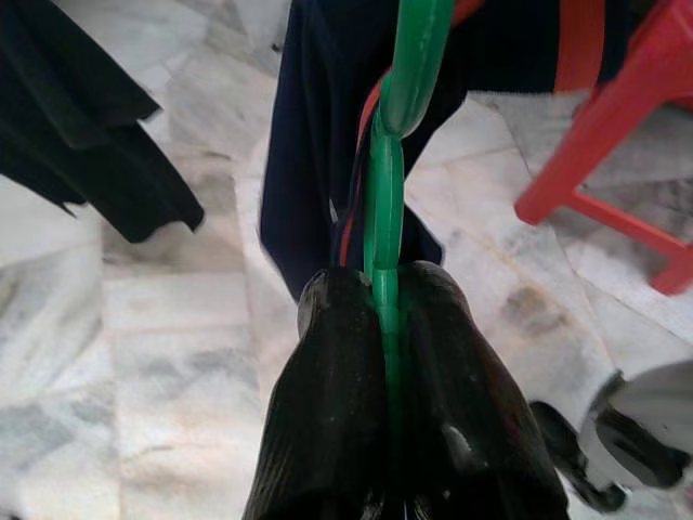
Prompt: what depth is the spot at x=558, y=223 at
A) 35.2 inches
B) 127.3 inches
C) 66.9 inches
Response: A

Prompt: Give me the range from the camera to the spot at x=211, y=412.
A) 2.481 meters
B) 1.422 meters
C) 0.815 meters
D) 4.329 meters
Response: C

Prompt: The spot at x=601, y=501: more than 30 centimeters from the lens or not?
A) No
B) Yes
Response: B

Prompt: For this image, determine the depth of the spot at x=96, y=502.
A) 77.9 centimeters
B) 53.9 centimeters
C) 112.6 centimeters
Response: A

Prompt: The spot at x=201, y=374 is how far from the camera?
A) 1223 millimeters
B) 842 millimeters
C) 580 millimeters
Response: B

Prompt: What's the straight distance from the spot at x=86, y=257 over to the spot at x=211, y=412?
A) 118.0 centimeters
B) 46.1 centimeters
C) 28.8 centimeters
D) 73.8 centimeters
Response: B

